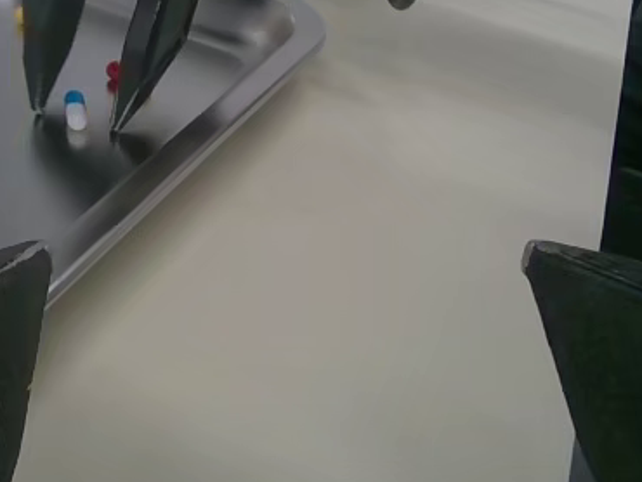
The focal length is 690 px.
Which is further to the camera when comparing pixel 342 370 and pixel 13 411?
pixel 342 370

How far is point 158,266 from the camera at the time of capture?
189mm

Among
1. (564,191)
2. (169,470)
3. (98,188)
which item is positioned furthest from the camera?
(564,191)

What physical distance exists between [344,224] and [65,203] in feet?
0.286

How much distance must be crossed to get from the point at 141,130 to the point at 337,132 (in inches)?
2.90

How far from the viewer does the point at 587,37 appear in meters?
0.383

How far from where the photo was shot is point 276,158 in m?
0.239

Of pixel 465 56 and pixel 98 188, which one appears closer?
pixel 98 188

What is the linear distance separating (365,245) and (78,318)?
88 mm

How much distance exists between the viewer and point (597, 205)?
0.256 m

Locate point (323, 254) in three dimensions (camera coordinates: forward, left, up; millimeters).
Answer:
(207, -1, -4)

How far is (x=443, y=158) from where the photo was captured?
10.23 inches

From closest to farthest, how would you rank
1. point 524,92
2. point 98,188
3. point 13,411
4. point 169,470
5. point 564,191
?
point 13,411, point 169,470, point 98,188, point 564,191, point 524,92

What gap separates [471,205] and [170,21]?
0.118 meters

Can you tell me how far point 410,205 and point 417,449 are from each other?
9.3 cm

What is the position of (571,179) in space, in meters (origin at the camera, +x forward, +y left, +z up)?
(0.266, -0.093, 0.023)

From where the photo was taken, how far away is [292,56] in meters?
0.250

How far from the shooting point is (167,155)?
0.625 ft

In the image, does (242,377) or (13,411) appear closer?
(13,411)

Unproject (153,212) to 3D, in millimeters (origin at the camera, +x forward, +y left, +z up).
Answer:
(206, 51, 9)

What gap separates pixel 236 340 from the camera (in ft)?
0.576

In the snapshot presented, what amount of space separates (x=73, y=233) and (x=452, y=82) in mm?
203

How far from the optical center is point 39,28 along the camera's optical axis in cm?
21.9
